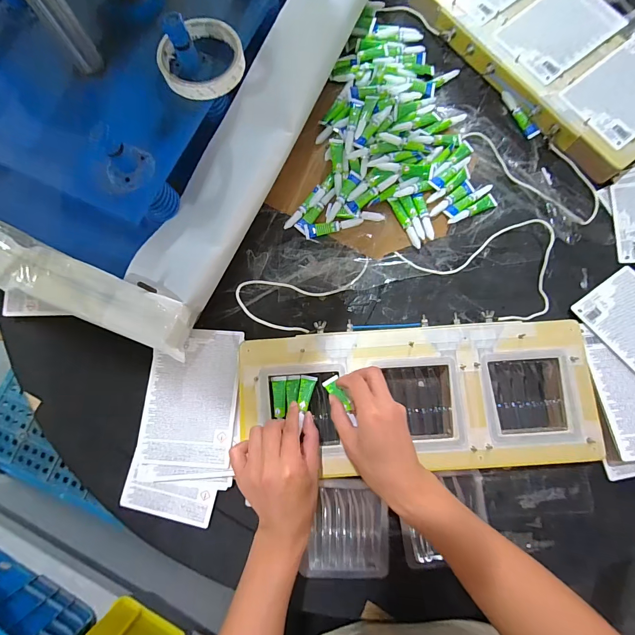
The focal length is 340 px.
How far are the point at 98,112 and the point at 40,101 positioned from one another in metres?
0.07

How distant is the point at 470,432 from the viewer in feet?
1.34

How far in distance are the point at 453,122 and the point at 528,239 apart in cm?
20.6

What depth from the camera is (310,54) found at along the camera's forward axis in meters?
0.44

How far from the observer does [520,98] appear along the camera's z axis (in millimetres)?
512

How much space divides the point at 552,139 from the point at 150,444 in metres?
0.70

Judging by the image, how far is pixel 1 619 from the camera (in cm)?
49.5

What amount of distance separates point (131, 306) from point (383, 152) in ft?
1.29

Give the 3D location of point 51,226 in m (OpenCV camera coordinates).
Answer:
(-0.320, -0.110, 0.413)

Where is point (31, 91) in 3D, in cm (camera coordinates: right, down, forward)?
(-31.4, -24.9, 37.8)

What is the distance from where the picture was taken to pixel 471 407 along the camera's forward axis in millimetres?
414

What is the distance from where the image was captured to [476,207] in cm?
48.5

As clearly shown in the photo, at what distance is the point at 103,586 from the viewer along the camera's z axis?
0.61m

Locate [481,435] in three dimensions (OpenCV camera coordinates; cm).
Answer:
(19.4, 13.9, 40.7)

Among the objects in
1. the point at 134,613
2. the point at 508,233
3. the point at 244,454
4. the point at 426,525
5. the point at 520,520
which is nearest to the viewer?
the point at 426,525

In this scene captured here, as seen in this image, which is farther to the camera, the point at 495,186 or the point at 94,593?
the point at 94,593

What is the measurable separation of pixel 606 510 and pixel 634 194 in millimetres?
425

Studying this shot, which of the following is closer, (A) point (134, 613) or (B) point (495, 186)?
(B) point (495, 186)

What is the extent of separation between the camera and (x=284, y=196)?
507 mm

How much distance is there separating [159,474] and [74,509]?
1.681 ft

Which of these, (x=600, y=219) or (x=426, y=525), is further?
(x=600, y=219)

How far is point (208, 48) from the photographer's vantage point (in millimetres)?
386

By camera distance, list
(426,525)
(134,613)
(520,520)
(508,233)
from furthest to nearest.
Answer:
(134,613) > (508,233) > (520,520) > (426,525)
